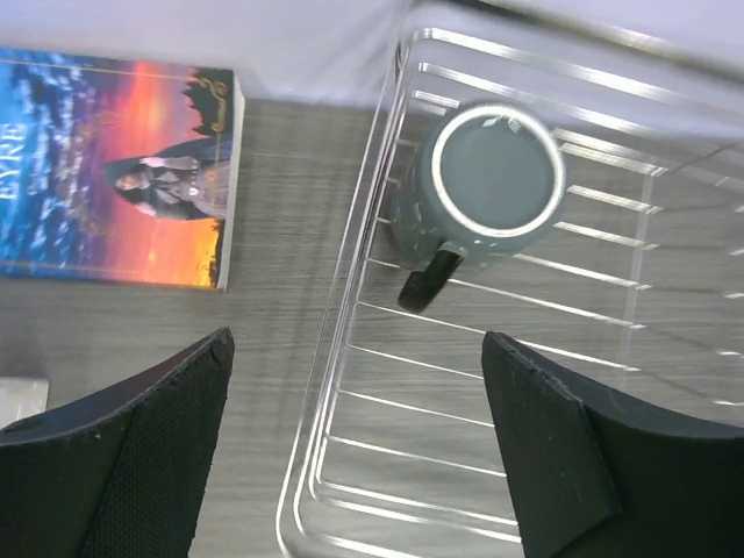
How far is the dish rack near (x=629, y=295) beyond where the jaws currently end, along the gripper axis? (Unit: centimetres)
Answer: 13.6cm
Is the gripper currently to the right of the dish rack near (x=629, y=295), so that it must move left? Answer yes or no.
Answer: no
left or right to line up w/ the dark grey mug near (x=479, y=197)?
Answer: right
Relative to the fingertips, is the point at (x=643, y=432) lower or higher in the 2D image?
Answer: lower
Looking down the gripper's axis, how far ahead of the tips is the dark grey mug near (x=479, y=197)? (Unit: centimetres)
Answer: 10.0cm
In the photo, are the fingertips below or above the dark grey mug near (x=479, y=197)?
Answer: below
